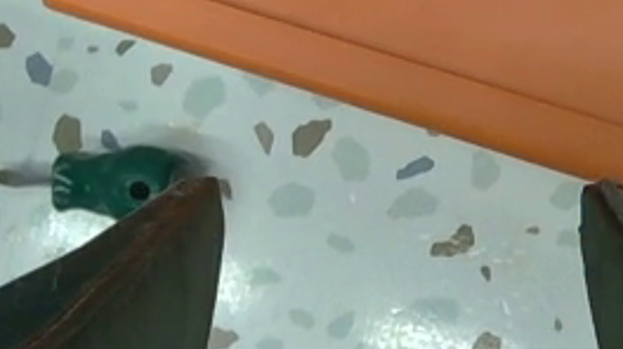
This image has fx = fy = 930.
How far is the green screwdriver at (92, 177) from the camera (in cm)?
37.8
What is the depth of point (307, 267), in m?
0.387
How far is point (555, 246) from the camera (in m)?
0.368
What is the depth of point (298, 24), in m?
0.238
